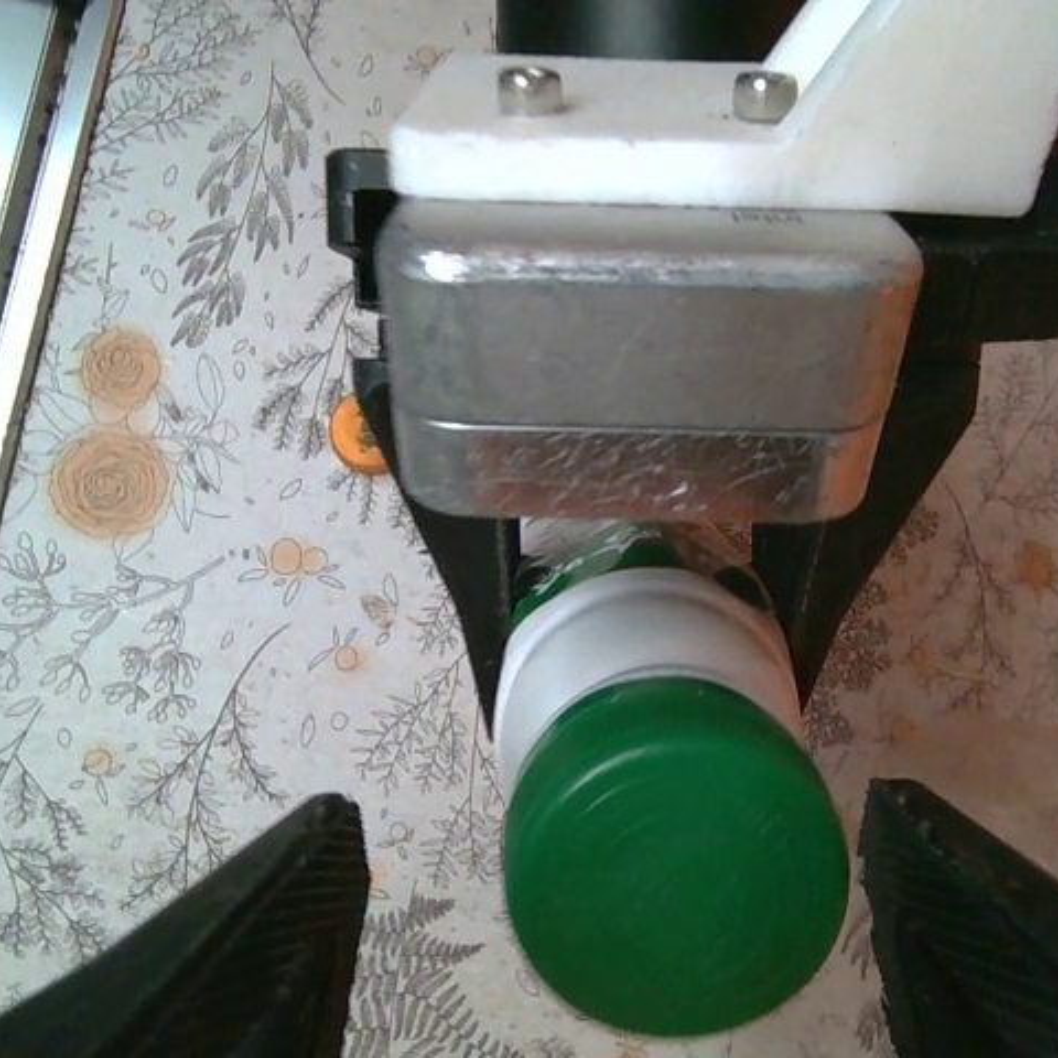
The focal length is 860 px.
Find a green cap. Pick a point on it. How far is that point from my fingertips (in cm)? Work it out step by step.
Where the fingertips would meet: at (614, 824), depth ≈ 9.6 cm
Green cap: at (677, 849), depth ≈ 9.1 cm
Forward = object depth - fingertip depth = 9.1 - 9.6 = -0.5 cm
Right of the fingertips ≈ 0.7 cm
Down from the fingertips ≈ 0.1 cm
Distance = sqrt(forward^2 + right^2 + down^2) = sqrt((-0.5)^2 + 0.7^2 + 0.1^2) = 0.9 cm
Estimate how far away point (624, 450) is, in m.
0.07
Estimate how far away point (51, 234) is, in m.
0.30
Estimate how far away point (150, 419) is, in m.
0.30
